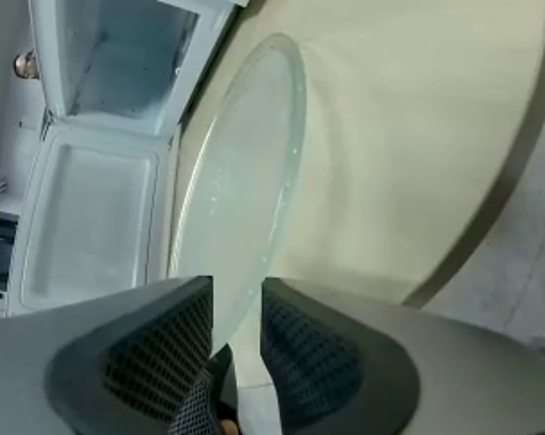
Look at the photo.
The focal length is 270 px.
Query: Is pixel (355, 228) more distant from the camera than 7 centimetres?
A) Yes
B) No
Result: A)
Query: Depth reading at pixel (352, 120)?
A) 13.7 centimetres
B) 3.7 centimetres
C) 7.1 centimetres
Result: A)
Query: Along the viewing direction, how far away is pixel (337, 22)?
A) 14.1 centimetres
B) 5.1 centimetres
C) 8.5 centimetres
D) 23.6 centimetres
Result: A)
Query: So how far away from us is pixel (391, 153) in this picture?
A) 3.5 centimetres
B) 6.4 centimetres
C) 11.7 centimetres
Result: C)
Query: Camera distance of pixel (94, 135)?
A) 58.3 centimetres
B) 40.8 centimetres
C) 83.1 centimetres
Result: B)
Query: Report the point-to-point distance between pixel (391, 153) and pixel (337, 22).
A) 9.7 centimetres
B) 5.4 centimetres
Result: A)
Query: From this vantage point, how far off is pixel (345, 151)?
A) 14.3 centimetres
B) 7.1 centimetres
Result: A)
